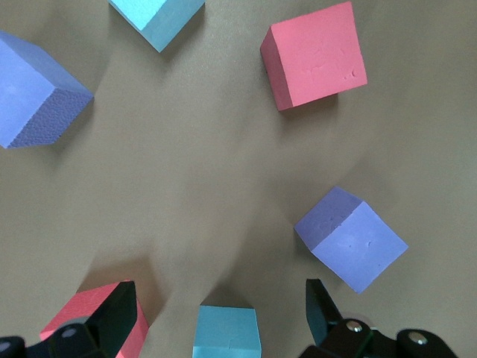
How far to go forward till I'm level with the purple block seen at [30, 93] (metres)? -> 0.055 metres
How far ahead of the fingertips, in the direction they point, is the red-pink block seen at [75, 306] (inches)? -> 3.8 inches
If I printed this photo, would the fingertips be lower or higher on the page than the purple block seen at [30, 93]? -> lower
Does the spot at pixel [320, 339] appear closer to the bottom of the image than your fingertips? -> yes
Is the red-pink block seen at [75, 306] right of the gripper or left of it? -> left
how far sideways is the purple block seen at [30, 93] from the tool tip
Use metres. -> left 0.138 metres
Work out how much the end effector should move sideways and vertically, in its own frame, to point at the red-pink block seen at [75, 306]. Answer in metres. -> left 0.142 metres, down 0.070 metres
